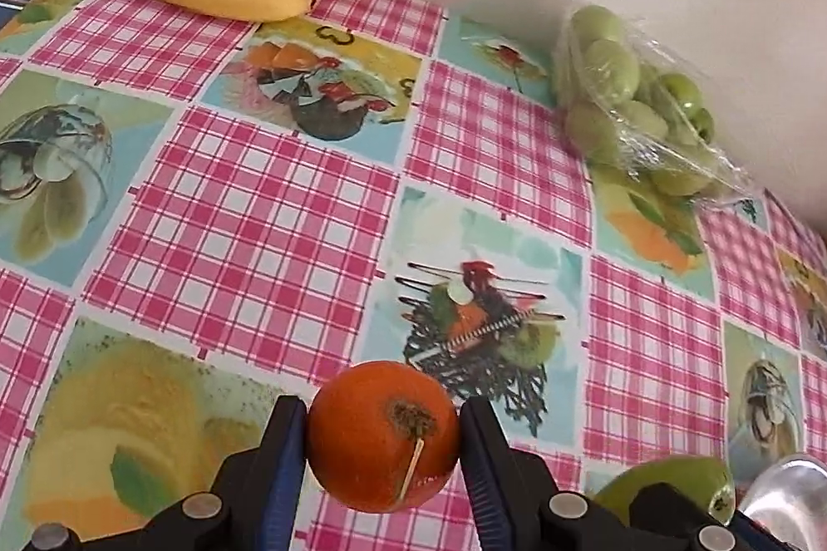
estimated width of the orange near <382, 427>: 3.4 cm
the orange near <382, 427> depth value: 10.6 cm
